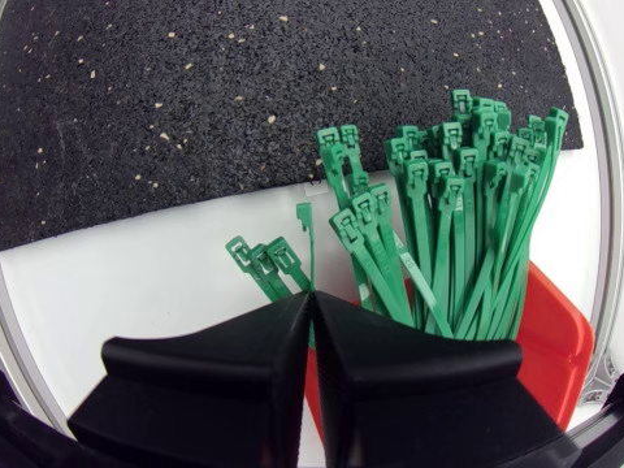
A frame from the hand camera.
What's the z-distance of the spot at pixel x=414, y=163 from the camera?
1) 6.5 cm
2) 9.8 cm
2) 9.8 cm

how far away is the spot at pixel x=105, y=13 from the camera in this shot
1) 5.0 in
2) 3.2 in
1) 5.0 in

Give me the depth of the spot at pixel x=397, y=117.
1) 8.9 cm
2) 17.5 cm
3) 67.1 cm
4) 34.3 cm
2) 17.5 cm

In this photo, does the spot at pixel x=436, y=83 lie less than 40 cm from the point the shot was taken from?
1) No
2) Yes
2) Yes

